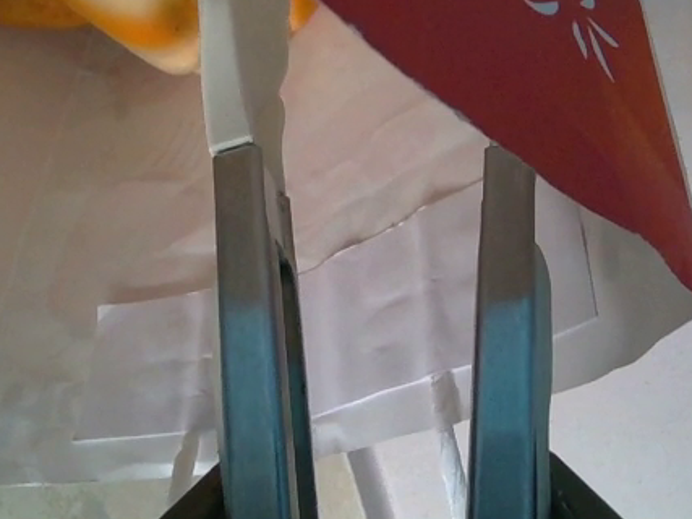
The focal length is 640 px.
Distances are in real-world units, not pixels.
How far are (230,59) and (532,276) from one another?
0.052 metres

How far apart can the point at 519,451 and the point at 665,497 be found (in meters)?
0.196

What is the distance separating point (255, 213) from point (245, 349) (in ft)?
0.060

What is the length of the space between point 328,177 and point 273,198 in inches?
6.70

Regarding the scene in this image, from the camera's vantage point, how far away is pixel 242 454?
78 millimetres

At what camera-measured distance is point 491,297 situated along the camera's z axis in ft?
0.267

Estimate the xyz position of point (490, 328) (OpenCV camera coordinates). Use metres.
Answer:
(0.018, 0.009, 0.080)

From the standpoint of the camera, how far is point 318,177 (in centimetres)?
25.9

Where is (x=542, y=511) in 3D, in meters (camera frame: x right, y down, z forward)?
(0.024, 0.030, 0.074)

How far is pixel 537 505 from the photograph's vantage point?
7.4cm

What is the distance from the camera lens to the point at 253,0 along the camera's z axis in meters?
0.098

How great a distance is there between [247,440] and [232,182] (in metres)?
0.035

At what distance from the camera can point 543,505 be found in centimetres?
7.5

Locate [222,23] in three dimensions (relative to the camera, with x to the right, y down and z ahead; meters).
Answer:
(-0.018, -0.034, 0.093)

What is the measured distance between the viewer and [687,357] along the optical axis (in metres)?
0.221

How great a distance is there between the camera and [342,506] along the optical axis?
0.996 feet

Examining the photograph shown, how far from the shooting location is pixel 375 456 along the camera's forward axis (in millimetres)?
288

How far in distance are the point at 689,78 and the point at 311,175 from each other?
14.2cm

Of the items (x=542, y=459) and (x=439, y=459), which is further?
(x=439, y=459)
